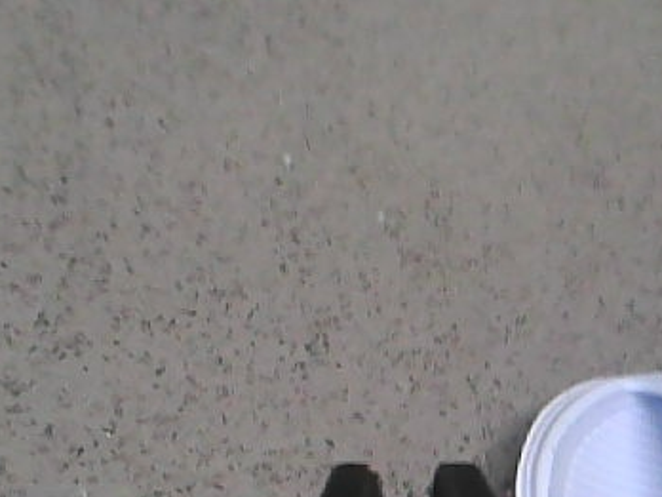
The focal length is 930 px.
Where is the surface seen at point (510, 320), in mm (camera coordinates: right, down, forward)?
(63, 25, 323)

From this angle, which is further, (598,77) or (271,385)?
(598,77)

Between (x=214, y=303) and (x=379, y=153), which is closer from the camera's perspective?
(x=214, y=303)

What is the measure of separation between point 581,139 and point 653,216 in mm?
48

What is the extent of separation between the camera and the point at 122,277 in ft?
1.025

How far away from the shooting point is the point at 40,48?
1.244 ft

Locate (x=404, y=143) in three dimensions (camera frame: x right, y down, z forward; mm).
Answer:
(29, -42, 376)

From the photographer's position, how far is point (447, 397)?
0.298 meters

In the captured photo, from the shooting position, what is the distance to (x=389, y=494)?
27.3cm

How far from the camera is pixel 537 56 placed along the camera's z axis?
1.404 ft

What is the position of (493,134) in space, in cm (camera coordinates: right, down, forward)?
(6.8, -4.8, 38.7)

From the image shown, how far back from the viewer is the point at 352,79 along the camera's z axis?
15.64 inches

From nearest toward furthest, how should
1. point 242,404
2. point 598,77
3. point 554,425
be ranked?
point 554,425 → point 242,404 → point 598,77

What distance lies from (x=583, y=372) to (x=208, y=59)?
19.7 cm

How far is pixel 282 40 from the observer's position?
40.6cm

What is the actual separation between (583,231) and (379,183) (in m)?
0.081

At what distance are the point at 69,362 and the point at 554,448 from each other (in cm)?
14.5

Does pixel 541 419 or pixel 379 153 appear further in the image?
pixel 379 153

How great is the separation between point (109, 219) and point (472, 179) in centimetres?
13.8

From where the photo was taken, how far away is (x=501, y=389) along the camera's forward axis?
0.994ft

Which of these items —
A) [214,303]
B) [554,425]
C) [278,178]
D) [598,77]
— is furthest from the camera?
[598,77]

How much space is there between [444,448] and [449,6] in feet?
0.779

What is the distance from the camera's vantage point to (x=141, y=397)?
28.4 centimetres
